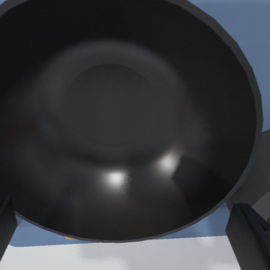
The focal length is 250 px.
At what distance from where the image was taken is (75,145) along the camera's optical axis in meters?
0.19

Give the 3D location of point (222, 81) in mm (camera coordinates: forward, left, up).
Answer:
(136, -46, 28)

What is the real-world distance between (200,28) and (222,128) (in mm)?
65

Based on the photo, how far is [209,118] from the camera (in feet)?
0.53

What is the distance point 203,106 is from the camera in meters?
0.16

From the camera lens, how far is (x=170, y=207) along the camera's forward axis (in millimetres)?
182

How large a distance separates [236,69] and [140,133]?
8.8 cm

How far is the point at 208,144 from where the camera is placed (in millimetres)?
167

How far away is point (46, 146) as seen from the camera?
0.603 feet

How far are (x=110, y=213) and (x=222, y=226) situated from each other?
0.417ft

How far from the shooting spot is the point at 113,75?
0.17 metres

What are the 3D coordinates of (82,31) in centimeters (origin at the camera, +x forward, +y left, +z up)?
(13.9, 2.9, 5.7)

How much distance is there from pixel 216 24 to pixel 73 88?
10.1cm

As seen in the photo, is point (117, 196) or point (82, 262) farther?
point (82, 262)

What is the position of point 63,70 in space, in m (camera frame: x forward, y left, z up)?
(0.161, 0.046, 0.041)

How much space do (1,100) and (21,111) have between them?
0.02m

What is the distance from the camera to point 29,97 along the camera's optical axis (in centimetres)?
16.3

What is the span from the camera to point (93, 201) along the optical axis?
0.19 metres
